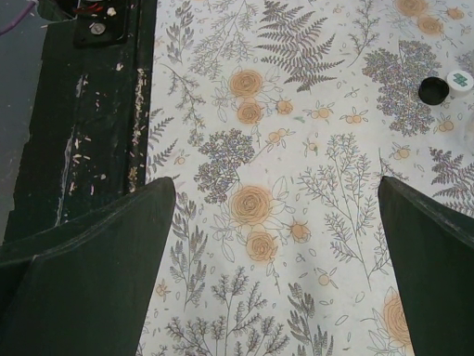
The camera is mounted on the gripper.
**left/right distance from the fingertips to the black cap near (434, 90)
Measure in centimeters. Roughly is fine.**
17 cm right

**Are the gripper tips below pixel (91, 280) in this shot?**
no

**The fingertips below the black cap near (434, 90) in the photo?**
yes

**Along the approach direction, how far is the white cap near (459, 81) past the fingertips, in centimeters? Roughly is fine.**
about 22 cm

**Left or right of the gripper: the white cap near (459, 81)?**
right

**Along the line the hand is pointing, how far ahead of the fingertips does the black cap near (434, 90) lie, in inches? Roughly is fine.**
about 8 in

